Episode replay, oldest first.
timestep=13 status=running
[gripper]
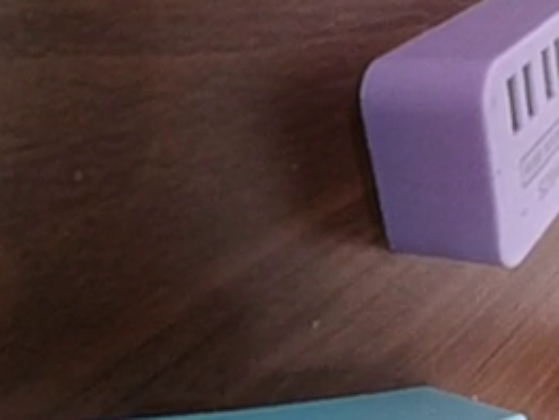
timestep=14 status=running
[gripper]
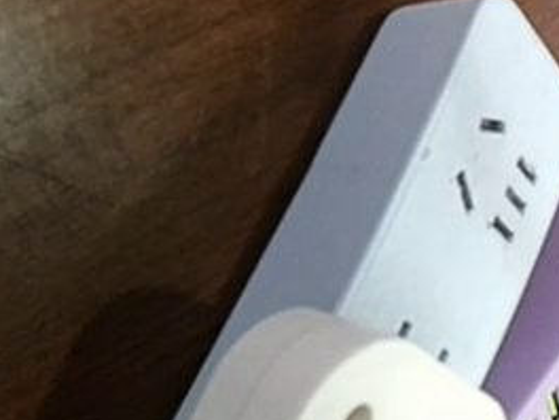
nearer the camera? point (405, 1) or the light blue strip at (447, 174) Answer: The light blue strip at (447, 174).
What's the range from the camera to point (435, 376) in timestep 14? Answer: 0.089 metres.
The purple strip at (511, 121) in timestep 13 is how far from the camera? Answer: 0.149 metres.
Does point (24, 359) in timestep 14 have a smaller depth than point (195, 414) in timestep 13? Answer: Yes.
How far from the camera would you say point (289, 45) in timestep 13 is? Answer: 0.139 metres.
